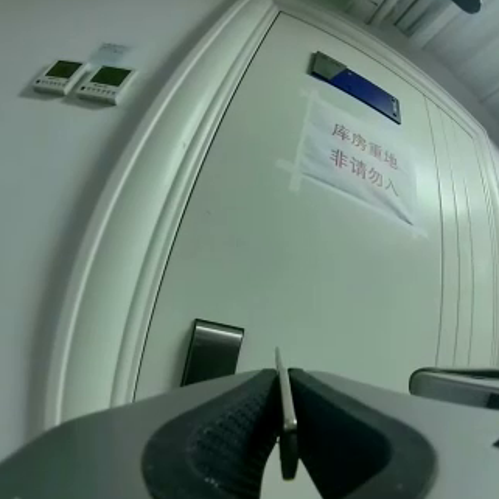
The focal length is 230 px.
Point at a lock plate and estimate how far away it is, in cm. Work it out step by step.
Position in the image: (213, 352)
Edge pixels: (188, 351), (237, 361)
Size in pixels = √((237 − 188)² + (361 − 351)²) = 50 px
Physical size ≈ 6.6 cm
Depth = focal length × physical size ÷ size in pixels = 230 × 6.6 ÷ 50 = 30.4 cm
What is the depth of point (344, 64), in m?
0.52
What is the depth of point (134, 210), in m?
0.28
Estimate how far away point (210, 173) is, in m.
0.35
